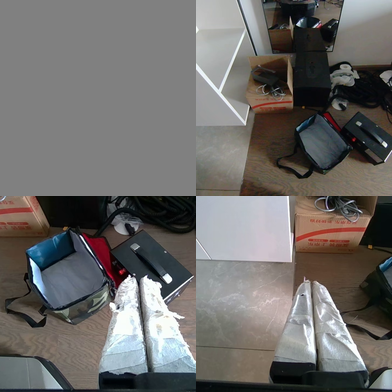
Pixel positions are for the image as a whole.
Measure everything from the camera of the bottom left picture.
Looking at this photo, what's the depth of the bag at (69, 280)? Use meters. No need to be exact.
~0.82 meters
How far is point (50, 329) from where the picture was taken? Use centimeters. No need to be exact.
~75 centimeters
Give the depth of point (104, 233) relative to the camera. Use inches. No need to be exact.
~36 inches
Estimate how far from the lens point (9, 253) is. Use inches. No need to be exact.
~37 inches
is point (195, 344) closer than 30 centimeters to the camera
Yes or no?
no
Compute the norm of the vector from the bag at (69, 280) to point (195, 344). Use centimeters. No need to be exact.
~57 centimeters
